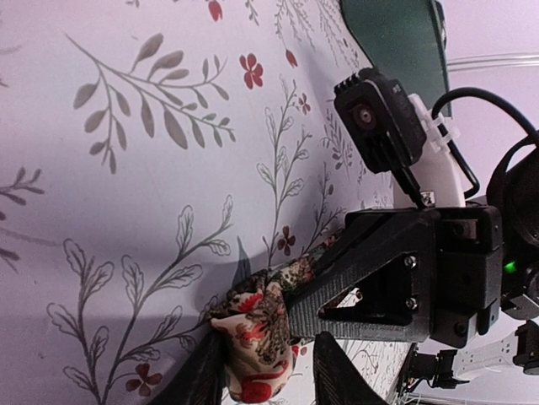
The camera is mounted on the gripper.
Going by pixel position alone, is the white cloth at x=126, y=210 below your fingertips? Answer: No
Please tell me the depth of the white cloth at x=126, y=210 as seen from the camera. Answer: 0.072m
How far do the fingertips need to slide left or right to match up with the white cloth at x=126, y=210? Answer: Left by 0.039m
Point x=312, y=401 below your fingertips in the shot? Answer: Yes
